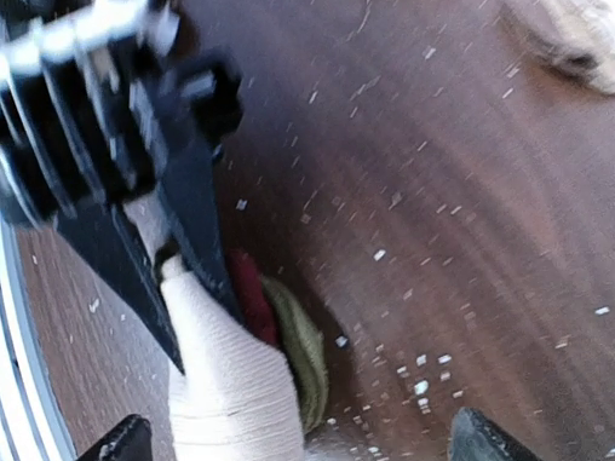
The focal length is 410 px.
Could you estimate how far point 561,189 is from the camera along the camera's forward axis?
17.0cm

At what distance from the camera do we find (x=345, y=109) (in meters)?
0.207

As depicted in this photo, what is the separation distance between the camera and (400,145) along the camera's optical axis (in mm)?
195

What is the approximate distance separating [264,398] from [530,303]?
0.118 metres

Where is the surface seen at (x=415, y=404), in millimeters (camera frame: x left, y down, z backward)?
(-46, 74, -160)

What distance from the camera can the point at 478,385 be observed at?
156 mm

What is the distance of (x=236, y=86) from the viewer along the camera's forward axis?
0.463 ft

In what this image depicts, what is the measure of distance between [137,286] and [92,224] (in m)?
0.025

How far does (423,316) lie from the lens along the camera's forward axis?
0.170m

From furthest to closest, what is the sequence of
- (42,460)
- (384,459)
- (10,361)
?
(10,361), (42,460), (384,459)

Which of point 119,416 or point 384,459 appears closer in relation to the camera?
point 384,459

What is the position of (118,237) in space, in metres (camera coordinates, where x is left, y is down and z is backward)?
(0.060, 0.003, -0.122)

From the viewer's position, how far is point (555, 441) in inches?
5.51

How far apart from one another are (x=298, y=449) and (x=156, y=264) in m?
0.083

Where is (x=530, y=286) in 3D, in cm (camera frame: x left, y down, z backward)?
(-9.9, 2.5, -16.2)

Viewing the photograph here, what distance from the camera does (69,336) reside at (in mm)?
205

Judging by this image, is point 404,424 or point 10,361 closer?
point 404,424

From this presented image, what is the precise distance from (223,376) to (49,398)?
0.150 m

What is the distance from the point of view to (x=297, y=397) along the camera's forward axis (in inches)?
6.14

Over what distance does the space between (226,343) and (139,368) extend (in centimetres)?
8.7

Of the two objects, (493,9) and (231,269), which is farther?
(493,9)

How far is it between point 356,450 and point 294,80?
0.191 meters

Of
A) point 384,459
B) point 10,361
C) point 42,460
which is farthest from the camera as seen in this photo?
point 10,361
